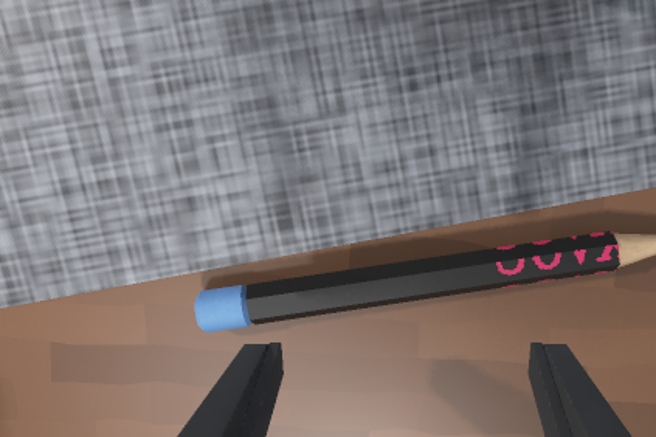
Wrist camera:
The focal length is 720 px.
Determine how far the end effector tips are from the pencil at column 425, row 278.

roughly 0.026 m

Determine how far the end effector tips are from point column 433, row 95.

roughly 0.058 m

